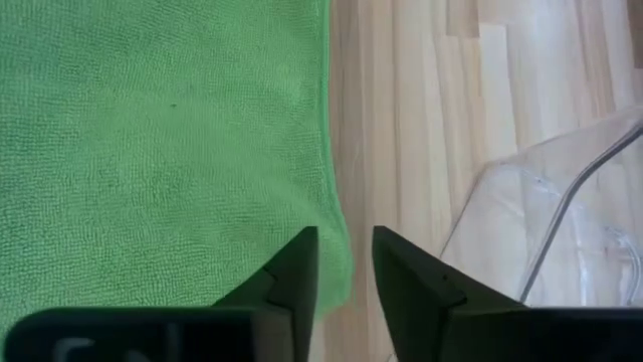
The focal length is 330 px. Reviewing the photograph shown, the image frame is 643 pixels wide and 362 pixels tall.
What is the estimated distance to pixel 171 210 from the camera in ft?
0.57

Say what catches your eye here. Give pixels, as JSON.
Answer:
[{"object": "clear plastic tray", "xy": [563, 221]}]

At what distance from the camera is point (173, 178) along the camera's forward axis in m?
0.17

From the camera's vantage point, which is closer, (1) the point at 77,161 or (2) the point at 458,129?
(1) the point at 77,161

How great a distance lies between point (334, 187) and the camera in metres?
0.20

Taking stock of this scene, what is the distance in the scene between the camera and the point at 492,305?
5.9cm

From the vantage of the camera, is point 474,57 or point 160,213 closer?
point 160,213

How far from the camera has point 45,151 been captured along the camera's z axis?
0.16 meters

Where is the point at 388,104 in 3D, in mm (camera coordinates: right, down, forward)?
(47, -53, 219)

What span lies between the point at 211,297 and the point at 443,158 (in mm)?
169

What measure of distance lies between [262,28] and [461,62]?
142mm

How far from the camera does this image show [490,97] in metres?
0.23

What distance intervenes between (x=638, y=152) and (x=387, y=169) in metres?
0.21

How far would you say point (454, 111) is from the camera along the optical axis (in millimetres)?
227

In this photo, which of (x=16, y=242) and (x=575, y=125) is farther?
(x=575, y=125)

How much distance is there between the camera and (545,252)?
229mm

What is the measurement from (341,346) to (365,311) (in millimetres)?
25

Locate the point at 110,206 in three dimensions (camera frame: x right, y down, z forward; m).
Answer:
(-0.107, 0.012, 0.166)
